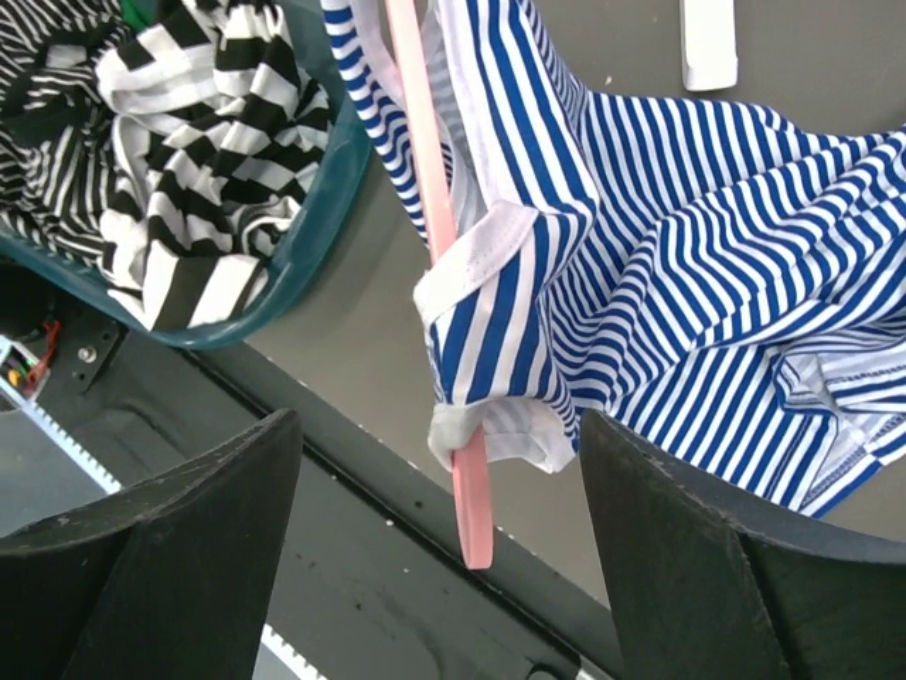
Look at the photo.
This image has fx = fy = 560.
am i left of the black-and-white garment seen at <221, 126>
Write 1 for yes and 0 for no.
0

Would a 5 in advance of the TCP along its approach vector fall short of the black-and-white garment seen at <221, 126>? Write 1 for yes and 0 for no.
1

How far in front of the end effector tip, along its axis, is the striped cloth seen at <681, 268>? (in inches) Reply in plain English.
Estimated 6.1 in.

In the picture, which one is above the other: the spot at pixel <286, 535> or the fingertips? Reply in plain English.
The fingertips appear above the spot at pixel <286, 535> in the picture.

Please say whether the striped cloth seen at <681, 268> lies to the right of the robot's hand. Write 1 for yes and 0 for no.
1

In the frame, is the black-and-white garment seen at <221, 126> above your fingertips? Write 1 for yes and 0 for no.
1.

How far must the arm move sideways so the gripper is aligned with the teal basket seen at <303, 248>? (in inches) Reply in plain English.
Best guess: 3.5 in left.

